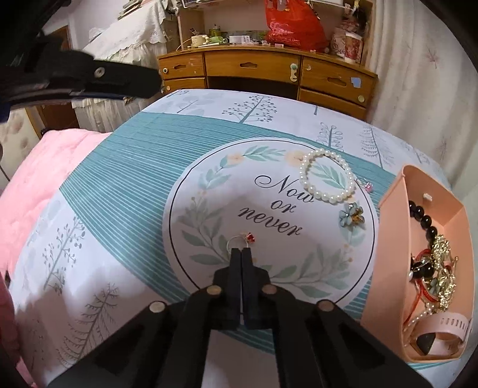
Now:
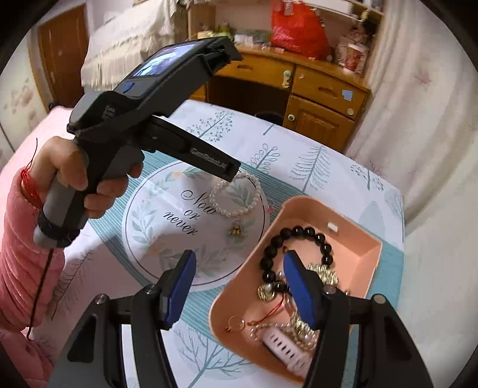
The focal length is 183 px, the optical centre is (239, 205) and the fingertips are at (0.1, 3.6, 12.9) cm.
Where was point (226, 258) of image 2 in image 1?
[351, 258]
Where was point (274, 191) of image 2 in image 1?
[359, 169]
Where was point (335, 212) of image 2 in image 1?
[433, 179]
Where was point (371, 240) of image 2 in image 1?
[456, 204]
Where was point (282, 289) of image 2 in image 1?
[421, 273]
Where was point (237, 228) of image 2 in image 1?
[354, 214]
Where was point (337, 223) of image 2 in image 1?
[432, 192]
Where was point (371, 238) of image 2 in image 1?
[457, 201]
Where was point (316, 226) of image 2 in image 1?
[413, 199]
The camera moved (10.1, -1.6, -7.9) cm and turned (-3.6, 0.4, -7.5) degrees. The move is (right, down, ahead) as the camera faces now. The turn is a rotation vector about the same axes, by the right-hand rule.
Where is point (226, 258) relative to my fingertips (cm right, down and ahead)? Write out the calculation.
Match in image 1: (351, 258)
Lens distortion: too large to triangulate
Depth ≈ 20.9 cm
Right of the camera ≈ -1.6 cm
Down from the camera ≈ 6.3 cm
From the fingertips = (right, down, depth) − fingertips = (-1.6, 6.3, 20.9) − (0.1, 3.6, 12.9) = (-1.7, 2.7, 8.0) cm
Between the fingers? no
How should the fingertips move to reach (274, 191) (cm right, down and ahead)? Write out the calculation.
Match in image 1: (359, 169)
Lens distortion: too large to triangulate
Depth ≈ 26.6 cm
Right of the camera = (x − centre x) × depth ÷ focal length = (274 − 239) × 26.6 ÷ 183 = 5.1 cm
Down from the camera = (y − centre y) × depth ÷ focal length = (191 − 205) × 26.6 ÷ 183 = -2.0 cm
From the fingertips = (right, down, depth) − fingertips = (5.1, -2.0, 26.6) − (0.1, 3.6, 12.9) = (5.0, -5.6, 13.7) cm
Between the fingers? no
